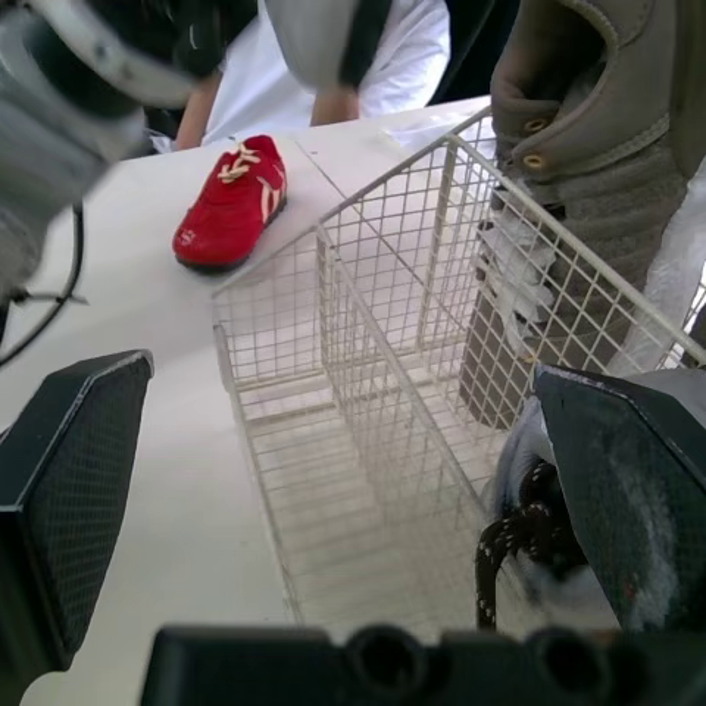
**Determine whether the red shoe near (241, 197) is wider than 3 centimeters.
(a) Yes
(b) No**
(a) Yes

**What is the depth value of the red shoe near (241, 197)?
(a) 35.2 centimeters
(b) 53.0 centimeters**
(b) 53.0 centimeters

